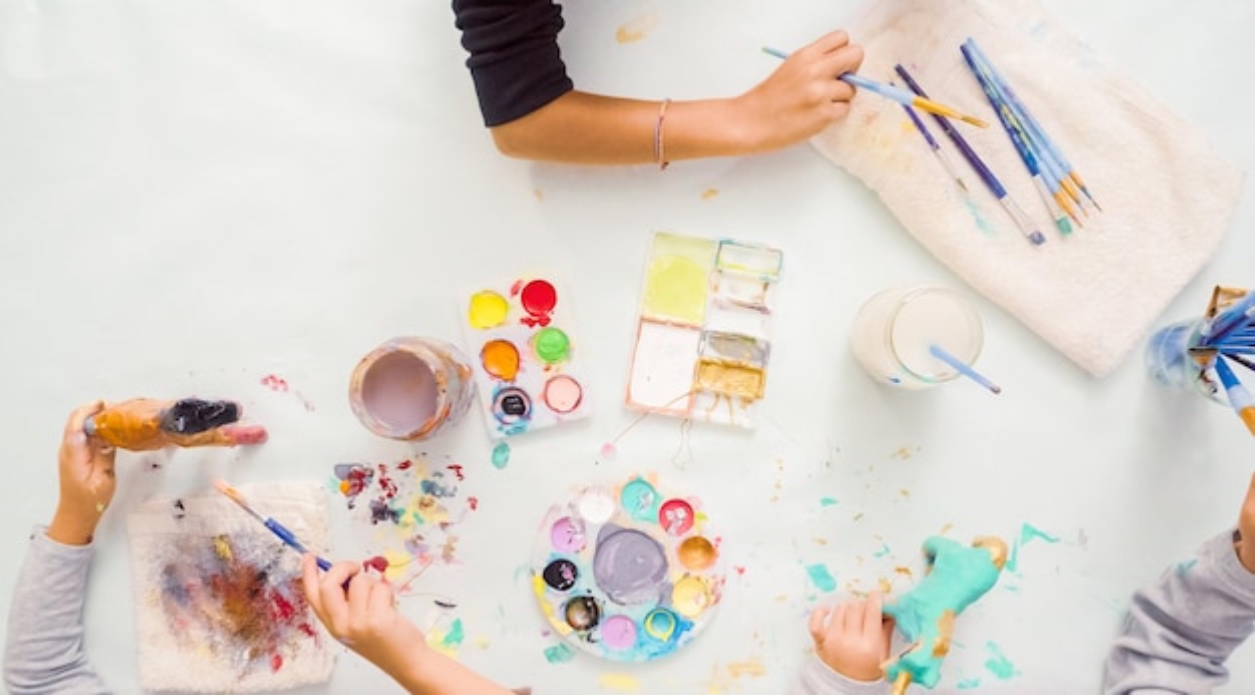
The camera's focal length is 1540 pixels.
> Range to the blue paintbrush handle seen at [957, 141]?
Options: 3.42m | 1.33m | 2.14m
1.33m
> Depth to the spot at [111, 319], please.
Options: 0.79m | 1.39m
1.39m
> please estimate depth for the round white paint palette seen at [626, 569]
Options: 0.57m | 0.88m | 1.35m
1.35m
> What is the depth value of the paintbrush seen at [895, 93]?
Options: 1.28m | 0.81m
1.28m
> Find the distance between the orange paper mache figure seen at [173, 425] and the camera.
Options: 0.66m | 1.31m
1.31m
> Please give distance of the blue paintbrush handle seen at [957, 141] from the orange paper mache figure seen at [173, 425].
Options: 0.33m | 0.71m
0.71m
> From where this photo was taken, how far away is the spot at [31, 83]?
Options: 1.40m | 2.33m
1.40m
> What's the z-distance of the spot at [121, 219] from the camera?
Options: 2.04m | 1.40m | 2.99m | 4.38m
1.40m
